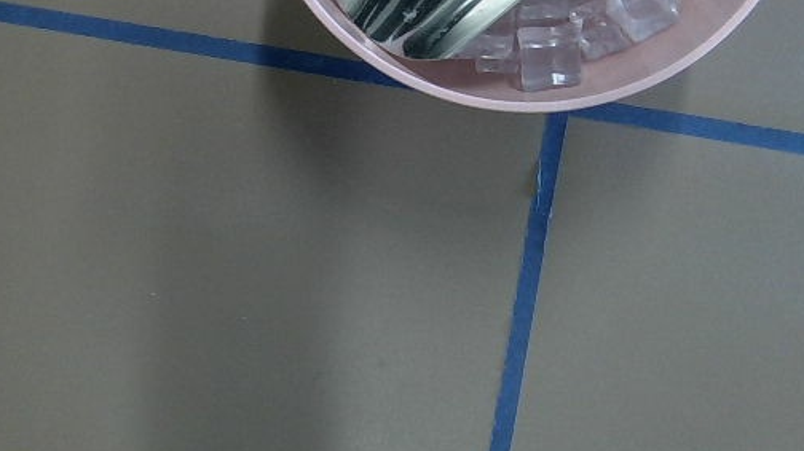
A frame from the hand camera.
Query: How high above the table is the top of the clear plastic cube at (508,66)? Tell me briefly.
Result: Its top is 0.045 metres up.
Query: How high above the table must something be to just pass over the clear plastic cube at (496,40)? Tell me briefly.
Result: It reaches 0.048 metres.
